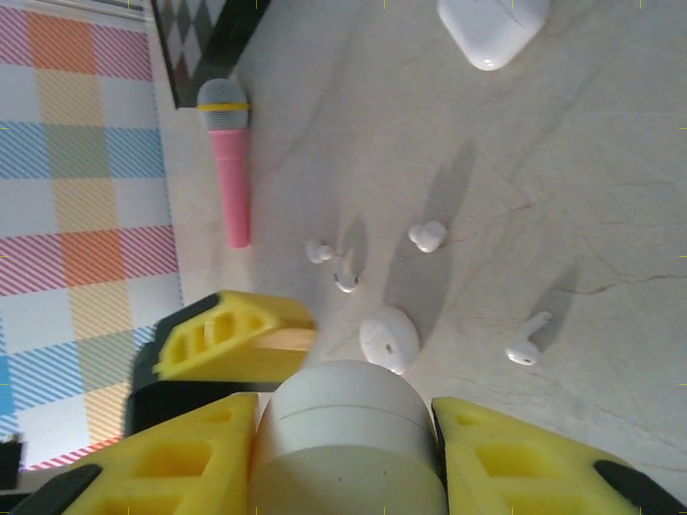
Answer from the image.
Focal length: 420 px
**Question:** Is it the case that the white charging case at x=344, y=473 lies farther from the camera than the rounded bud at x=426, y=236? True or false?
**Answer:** false

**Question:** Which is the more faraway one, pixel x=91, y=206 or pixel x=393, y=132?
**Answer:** pixel x=91, y=206

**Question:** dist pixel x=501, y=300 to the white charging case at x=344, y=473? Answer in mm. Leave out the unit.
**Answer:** 196

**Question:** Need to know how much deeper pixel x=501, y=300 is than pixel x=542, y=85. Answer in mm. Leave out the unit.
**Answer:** 34

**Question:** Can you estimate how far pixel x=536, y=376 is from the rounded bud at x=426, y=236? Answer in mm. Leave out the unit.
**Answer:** 100

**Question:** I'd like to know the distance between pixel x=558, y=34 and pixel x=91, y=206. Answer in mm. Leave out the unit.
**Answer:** 719

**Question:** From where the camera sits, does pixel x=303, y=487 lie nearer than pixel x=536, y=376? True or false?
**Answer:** true

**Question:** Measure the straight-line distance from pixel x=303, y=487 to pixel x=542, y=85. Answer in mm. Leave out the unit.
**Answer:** 214

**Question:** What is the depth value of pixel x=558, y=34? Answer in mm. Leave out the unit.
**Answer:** 198

